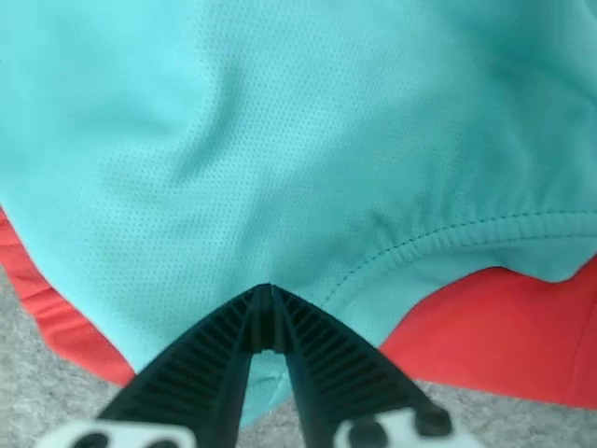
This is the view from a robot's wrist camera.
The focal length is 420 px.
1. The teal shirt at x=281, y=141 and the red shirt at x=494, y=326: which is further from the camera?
The red shirt
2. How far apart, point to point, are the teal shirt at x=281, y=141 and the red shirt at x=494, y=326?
104 mm
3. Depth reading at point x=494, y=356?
158 mm
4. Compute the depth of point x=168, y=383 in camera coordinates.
87 mm
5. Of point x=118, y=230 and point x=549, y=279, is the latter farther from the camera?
Yes
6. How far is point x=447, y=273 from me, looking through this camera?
147 mm
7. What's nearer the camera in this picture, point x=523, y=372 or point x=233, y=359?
Point x=233, y=359
